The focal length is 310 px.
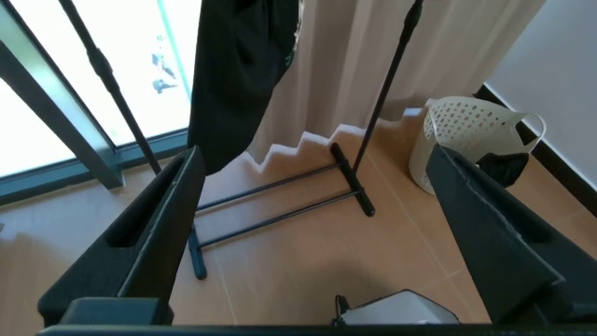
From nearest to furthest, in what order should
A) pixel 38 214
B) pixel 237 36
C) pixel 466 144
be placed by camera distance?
pixel 237 36, pixel 38 214, pixel 466 144

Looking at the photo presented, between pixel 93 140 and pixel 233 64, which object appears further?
pixel 93 140

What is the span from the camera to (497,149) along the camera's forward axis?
4.397ft

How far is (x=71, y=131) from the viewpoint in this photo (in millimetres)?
1035

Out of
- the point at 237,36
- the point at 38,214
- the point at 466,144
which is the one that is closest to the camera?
the point at 237,36

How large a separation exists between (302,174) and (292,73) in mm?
499

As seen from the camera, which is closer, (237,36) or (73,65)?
(237,36)

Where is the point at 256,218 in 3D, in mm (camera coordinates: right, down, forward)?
(-174, 216, 1300)

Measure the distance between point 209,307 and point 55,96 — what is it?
87.8 cm

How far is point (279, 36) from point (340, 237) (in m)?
0.889

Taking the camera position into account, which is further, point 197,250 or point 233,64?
point 197,250

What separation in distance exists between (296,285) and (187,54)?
0.997 meters

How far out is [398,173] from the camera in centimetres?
147.4

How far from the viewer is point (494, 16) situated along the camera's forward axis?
129.5cm

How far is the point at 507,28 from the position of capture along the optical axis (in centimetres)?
140.8

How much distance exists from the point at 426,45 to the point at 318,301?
1104mm

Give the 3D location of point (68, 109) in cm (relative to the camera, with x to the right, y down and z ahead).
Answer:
(-78.4, -20.1, 103.1)

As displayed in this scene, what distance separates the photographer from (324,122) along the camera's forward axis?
142.7cm

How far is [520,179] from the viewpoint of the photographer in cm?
150.1

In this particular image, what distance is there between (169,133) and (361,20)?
3.222 feet

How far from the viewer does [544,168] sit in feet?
5.075

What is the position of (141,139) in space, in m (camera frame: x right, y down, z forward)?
(-0.392, -0.072, 0.762)

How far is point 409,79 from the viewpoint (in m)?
1.389
